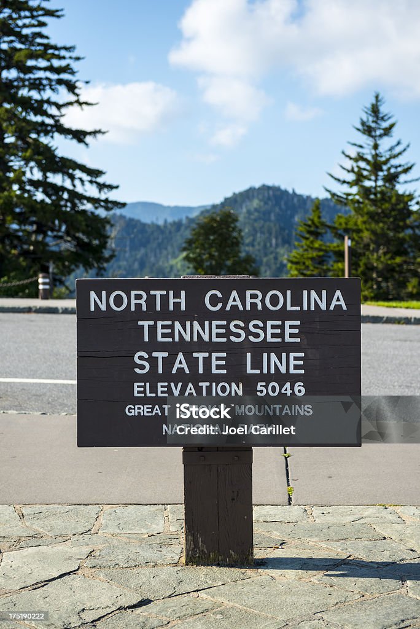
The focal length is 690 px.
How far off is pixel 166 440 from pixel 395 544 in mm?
1269

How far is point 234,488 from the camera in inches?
122

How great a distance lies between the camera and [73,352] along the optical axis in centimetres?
986

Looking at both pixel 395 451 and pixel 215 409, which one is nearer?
pixel 215 409

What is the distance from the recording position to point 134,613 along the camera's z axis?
2.65 m

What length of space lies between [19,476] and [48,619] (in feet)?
6.37

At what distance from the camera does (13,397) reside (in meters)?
6.90

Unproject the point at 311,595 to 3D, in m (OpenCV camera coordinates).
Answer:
(0.41, 1.14, 2.80)

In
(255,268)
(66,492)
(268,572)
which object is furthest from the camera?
(255,268)

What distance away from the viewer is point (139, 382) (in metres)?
3.06

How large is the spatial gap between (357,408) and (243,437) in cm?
52

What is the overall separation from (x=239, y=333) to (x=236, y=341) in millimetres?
38

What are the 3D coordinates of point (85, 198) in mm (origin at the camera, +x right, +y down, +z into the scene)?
(-5327, -4960, 29328)

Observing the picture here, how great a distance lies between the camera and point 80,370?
307 centimetres

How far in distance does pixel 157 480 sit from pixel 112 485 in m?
0.29

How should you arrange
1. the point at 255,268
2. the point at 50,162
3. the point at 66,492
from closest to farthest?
the point at 66,492
the point at 50,162
the point at 255,268

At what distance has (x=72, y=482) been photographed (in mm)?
4305

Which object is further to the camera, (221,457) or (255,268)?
(255,268)

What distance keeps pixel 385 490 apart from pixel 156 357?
1.91 m

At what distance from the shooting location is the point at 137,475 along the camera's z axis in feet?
14.5

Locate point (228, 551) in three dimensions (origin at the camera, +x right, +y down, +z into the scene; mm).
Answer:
(82, 1071, 3105)

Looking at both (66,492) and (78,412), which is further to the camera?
(66,492)

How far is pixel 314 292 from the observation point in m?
3.05
